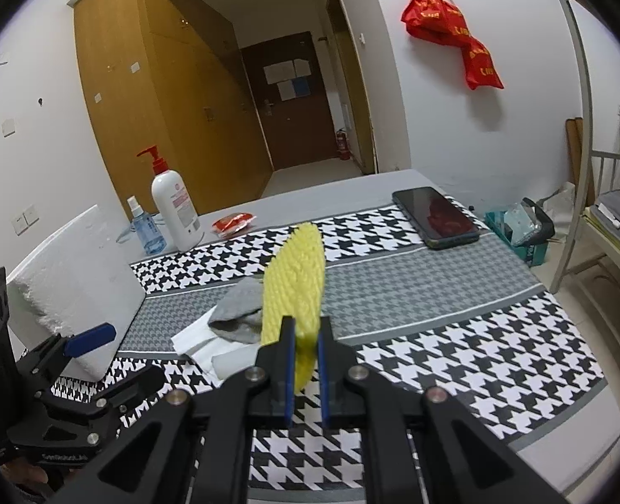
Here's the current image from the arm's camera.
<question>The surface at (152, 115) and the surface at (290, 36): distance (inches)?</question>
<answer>112.4</answer>
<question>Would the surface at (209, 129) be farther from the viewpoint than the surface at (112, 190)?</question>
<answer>yes</answer>
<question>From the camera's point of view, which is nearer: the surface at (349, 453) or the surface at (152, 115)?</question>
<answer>surface at (349, 453)</answer>
